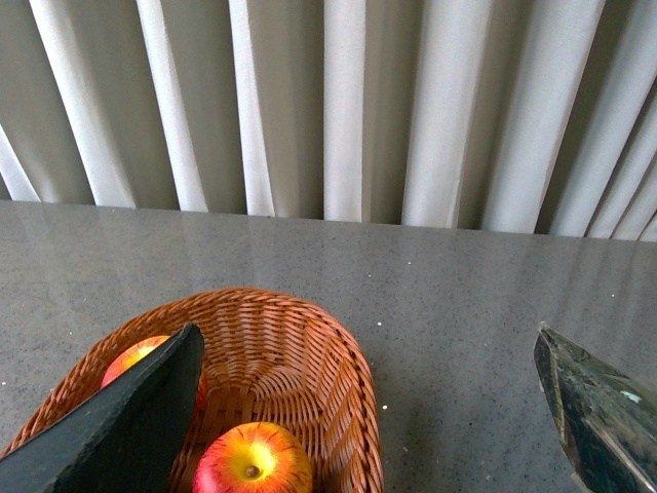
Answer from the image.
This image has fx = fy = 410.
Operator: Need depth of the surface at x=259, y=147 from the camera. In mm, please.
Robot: 612 millimetres
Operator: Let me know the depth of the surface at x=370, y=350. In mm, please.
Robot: 433 millimetres
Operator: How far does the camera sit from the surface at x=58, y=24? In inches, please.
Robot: 21.4 inches
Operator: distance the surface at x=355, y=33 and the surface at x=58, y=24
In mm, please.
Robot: 398 millimetres
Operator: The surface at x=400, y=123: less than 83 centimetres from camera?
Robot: yes
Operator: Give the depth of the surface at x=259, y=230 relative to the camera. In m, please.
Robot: 0.649 metres
